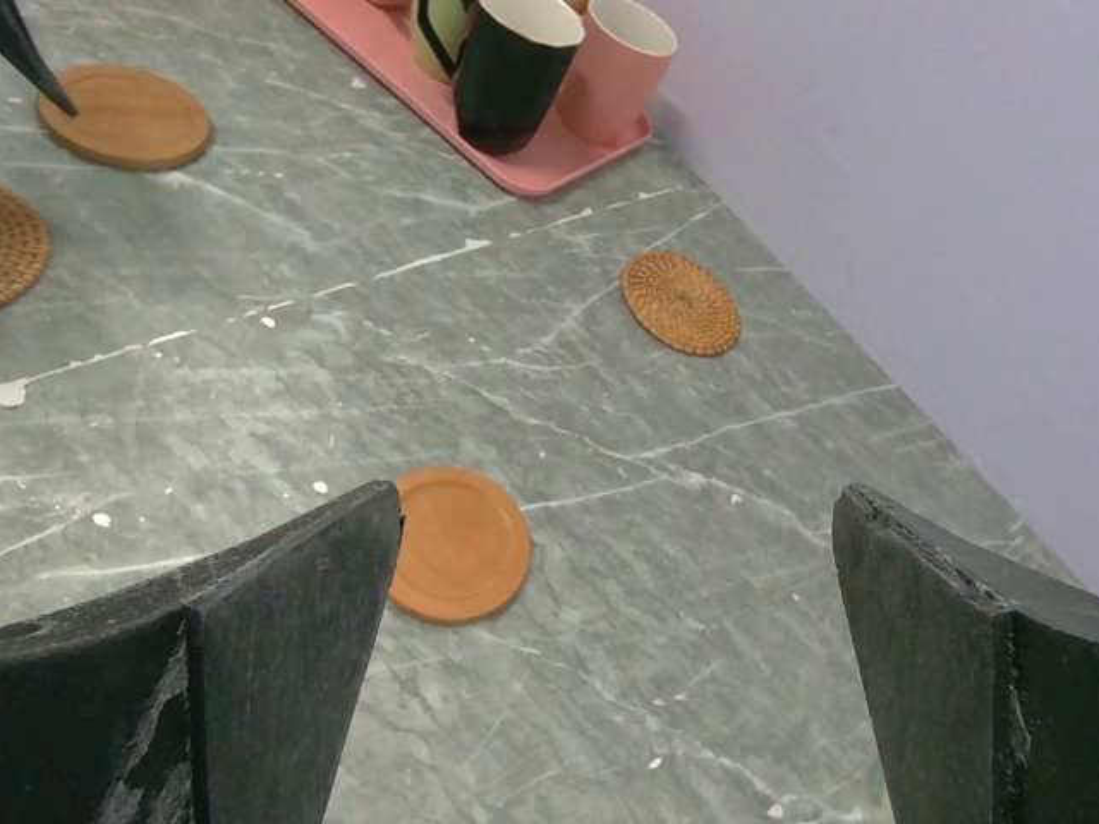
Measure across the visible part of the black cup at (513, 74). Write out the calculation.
Physical size ≈ 7.5 cm
Edges: (459, 60), (559, 86)
Size in pixels = √((559 − 459)² + (86 − 60)²) = 103 px
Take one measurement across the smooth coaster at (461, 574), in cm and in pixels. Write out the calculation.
Physical size ≈ 8.7 cm
Edges: (457, 623), (467, 470)
Size in pixels = √((467 − 457)² + (623 − 470)²) = 153 px
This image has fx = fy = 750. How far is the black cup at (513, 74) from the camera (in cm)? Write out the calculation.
Depth = focal length × physical size ÷ size in pixels = 750 × 7.5 ÷ 103 = 54.6 cm
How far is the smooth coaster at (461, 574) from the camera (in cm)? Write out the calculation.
Depth = focal length × physical size ÷ size in pixels = 750 × 8.7 ÷ 153 = 42.6 cm
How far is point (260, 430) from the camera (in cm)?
39.3
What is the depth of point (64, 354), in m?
0.37
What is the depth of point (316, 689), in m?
0.11
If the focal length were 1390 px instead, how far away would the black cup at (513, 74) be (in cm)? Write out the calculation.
Depth = focal length × physical size ÷ size in pixels = 1390 × 7.5 ÷ 103 = 101.2 cm
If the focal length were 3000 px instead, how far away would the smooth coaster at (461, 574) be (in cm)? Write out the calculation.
Depth = focal length × physical size ÷ size in pixels = 3000 × 8.7 ÷ 153 = 170.6 cm
